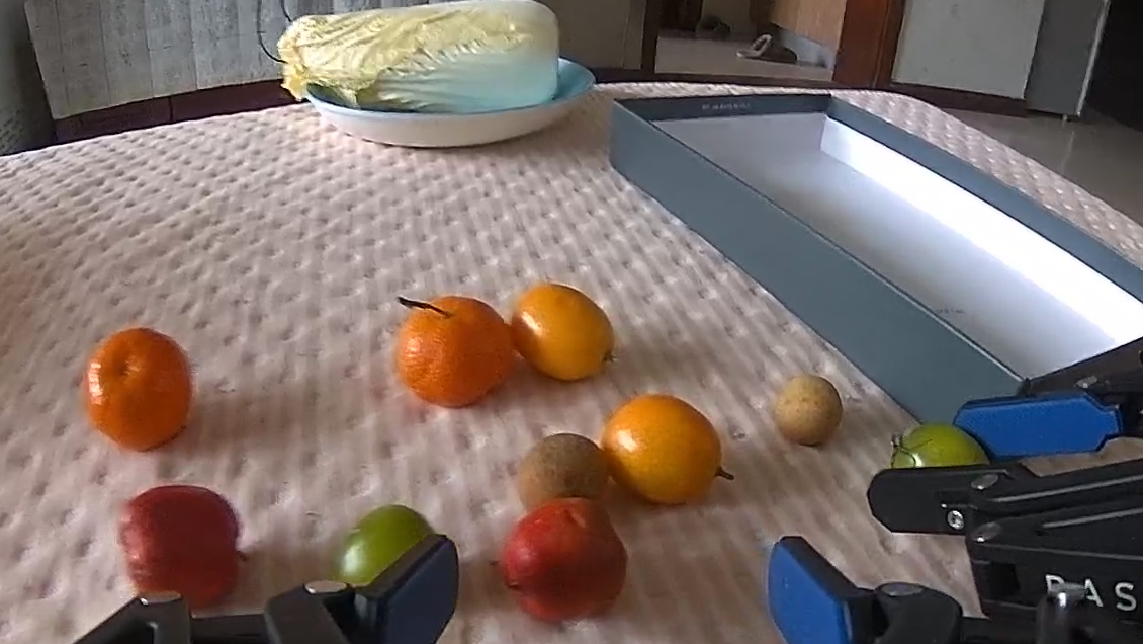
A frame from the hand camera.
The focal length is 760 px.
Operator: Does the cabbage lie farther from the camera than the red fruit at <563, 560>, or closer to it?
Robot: Farther.
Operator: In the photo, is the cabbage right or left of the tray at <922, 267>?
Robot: Left.
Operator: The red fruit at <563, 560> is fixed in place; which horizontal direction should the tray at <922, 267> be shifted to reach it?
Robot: Left.
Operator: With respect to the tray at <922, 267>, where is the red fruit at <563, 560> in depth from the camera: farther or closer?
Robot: Closer.
